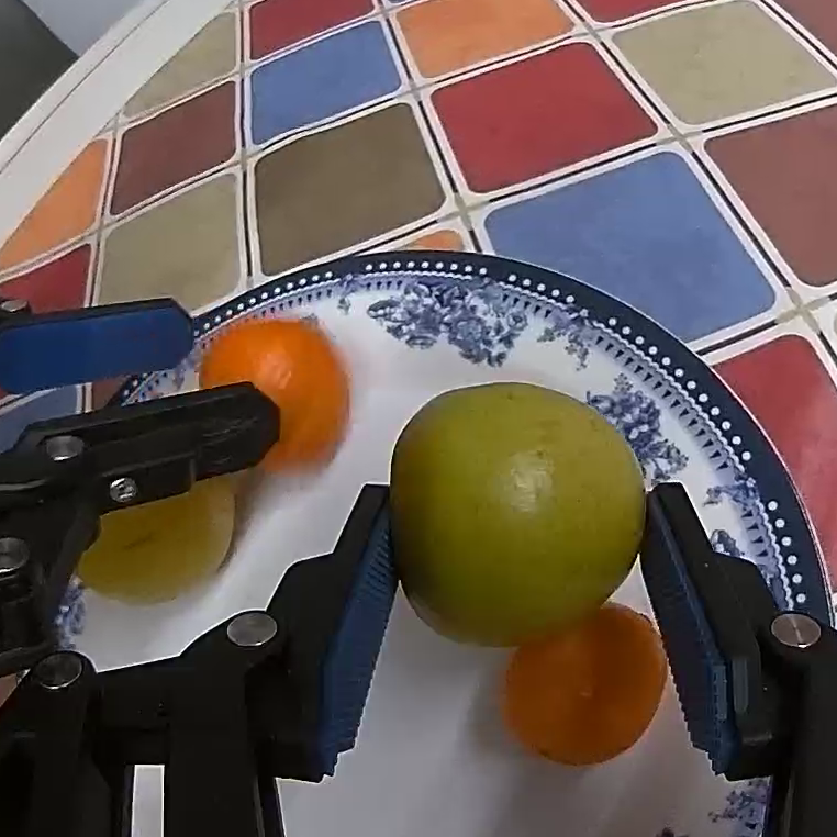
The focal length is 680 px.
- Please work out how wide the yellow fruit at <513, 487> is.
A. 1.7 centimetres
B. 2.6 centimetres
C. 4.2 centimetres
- C
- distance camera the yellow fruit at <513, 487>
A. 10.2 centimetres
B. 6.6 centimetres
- A
